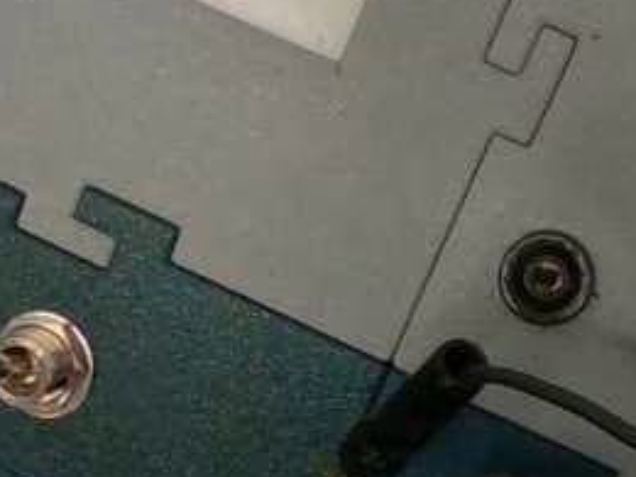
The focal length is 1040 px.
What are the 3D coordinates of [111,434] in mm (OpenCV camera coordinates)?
(-32, 31, 165)

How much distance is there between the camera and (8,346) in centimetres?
16.1

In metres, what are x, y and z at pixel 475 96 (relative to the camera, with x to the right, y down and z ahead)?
(0.023, -0.020, 0.149)

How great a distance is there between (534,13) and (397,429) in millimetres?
61

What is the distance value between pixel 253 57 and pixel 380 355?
48 mm

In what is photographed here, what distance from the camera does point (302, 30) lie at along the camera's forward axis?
15.5 cm

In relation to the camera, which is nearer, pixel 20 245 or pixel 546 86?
pixel 546 86

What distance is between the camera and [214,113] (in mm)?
158

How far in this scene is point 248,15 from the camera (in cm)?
15.7

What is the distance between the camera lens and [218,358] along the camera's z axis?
16.0 centimetres

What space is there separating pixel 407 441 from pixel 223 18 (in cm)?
6.8

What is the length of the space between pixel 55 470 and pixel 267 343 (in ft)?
0.14

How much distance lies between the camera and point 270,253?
6.19 inches

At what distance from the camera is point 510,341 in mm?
149

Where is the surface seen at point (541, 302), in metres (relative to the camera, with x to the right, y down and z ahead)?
(0.032, 0.009, 0.146)

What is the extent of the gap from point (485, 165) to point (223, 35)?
4.3 cm

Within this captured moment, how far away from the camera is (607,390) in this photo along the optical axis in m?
0.15

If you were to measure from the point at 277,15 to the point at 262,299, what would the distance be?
0.04 m

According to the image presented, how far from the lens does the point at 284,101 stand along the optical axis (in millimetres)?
156
